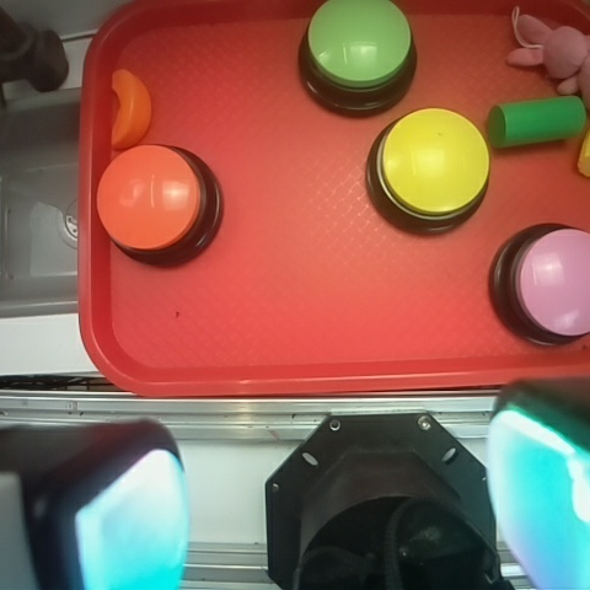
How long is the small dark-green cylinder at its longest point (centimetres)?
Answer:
7.0 centimetres.
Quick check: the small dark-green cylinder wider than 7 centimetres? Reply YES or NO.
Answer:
NO.
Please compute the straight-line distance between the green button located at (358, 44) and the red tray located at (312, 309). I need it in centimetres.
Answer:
About 19.0 centimetres, straight-line.
